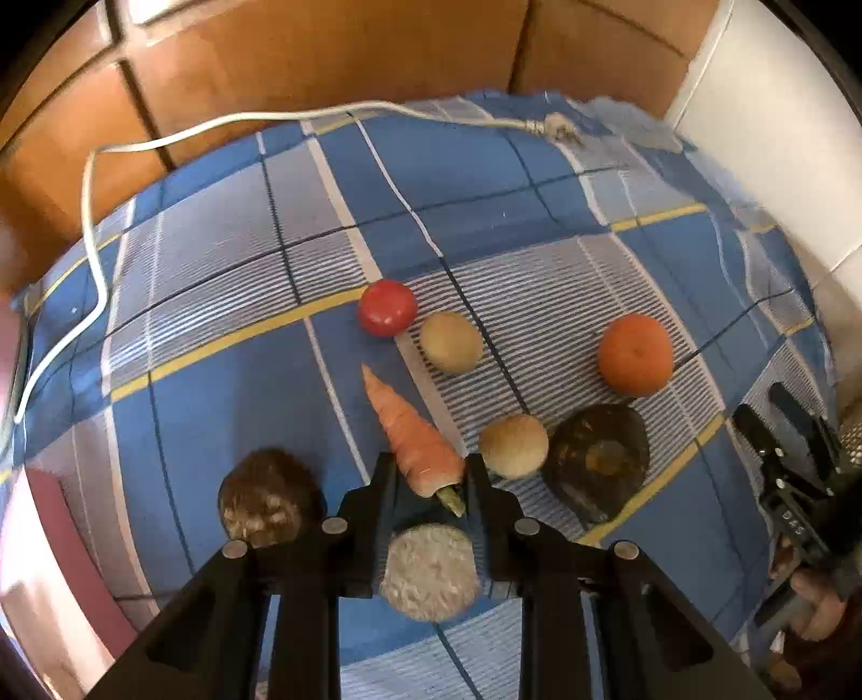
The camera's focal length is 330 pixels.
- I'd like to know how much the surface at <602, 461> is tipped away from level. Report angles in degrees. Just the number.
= 21
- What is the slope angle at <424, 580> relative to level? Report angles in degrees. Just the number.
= 4
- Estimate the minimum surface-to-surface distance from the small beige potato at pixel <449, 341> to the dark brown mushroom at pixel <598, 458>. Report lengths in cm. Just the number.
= 4
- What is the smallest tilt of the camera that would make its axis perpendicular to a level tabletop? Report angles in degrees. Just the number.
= 25
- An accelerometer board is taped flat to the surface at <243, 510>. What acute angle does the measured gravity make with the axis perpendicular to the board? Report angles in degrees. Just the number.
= 8
